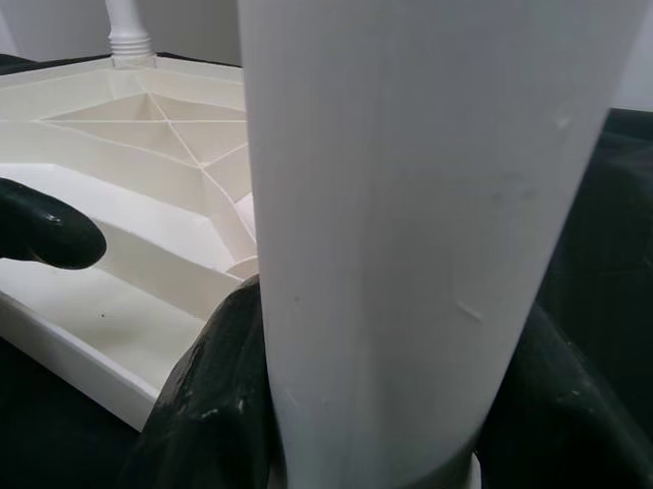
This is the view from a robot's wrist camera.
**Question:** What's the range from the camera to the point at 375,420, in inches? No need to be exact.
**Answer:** Roughly 2 in.

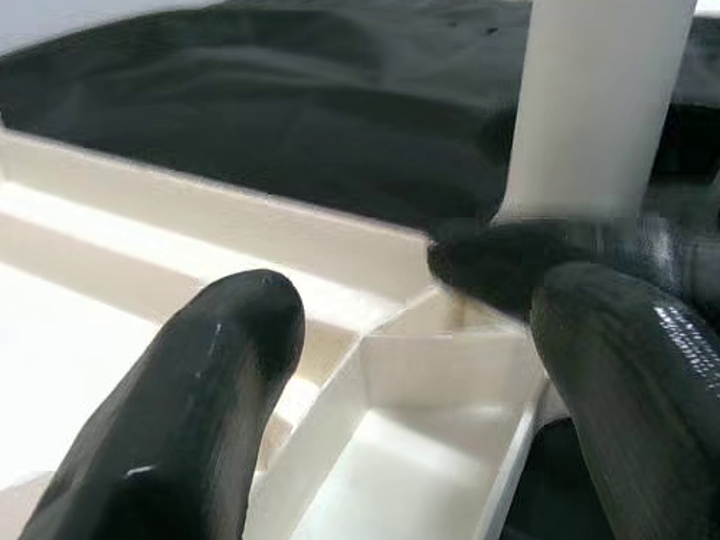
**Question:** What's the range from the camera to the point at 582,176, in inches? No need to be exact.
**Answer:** Roughly 6 in.

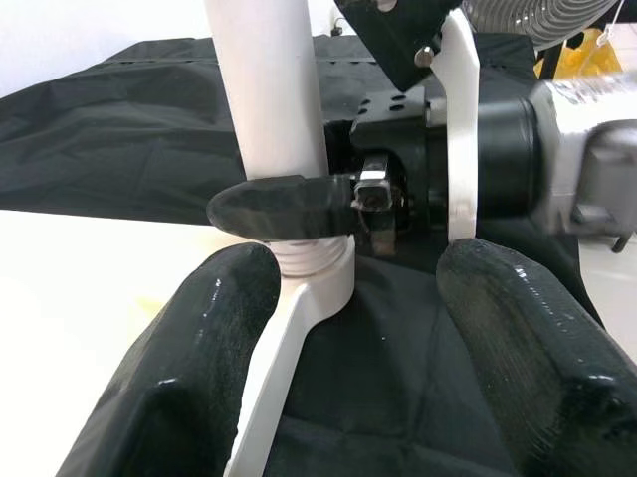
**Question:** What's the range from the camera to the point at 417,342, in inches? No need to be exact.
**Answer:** Roughly 8 in.

